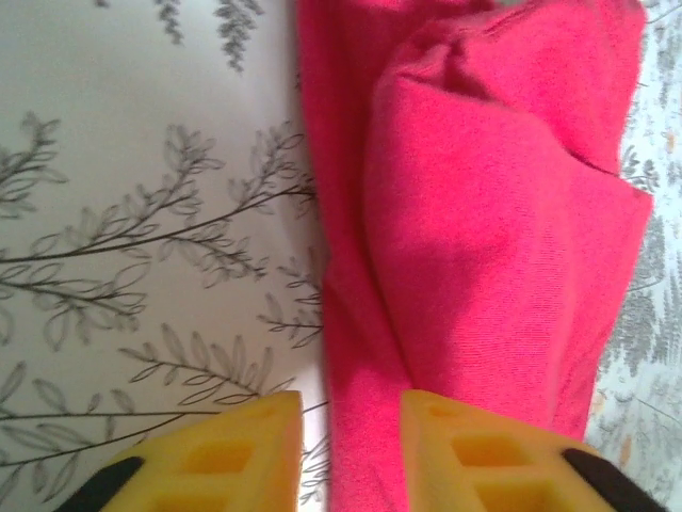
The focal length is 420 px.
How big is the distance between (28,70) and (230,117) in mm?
34

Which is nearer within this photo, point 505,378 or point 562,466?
point 562,466

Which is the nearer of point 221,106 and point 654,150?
point 221,106

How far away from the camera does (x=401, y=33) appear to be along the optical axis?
0.096 metres

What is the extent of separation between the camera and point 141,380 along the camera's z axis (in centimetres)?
7.8

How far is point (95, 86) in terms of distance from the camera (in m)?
0.070

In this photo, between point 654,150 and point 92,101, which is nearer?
point 92,101

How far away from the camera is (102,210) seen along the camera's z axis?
0.072 metres

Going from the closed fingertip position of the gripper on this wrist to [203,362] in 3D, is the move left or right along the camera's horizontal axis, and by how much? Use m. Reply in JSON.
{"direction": "left", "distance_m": 0.031}

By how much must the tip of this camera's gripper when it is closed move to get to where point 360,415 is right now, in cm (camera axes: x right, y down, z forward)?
(0.2, 0.5, 0.9)

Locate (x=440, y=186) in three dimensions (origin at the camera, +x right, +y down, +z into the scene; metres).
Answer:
(0.021, -0.015, 0.091)

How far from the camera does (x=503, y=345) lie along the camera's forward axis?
10.2cm

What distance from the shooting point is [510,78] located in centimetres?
10.5

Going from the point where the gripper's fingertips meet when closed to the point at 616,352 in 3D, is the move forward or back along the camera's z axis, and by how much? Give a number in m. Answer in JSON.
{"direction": "forward", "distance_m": 0.145}

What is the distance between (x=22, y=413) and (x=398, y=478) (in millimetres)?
85

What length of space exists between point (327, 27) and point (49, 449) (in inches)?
3.90

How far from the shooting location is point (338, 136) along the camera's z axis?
0.095 metres

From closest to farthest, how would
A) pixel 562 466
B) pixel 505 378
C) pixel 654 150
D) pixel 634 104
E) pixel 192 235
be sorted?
1. pixel 562 466
2. pixel 192 235
3. pixel 505 378
4. pixel 634 104
5. pixel 654 150

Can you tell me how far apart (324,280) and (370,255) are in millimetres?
13

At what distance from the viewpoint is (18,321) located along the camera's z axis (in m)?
0.066

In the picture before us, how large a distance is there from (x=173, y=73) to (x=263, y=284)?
0.046m

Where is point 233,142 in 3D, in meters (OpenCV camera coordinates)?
(-0.023, -0.024, 0.086)

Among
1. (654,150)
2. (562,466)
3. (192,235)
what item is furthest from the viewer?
(654,150)

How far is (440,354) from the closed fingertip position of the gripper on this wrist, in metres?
0.024

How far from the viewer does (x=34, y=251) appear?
0.067 meters

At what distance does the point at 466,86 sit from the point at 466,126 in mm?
13

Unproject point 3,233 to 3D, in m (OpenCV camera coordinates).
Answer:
(-0.053, -0.004, 0.064)
